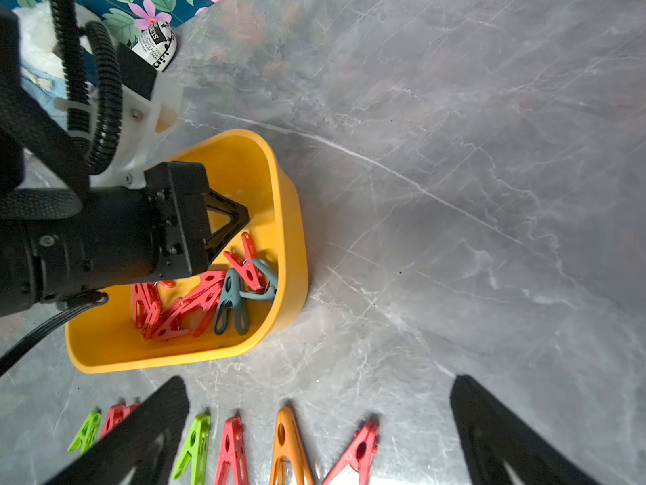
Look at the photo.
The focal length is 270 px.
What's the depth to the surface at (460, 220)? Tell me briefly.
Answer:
Estimated at 20.8 cm.
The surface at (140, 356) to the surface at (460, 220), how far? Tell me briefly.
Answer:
~27.8 cm
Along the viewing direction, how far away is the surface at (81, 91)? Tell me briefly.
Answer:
Roughly 13.1 cm.
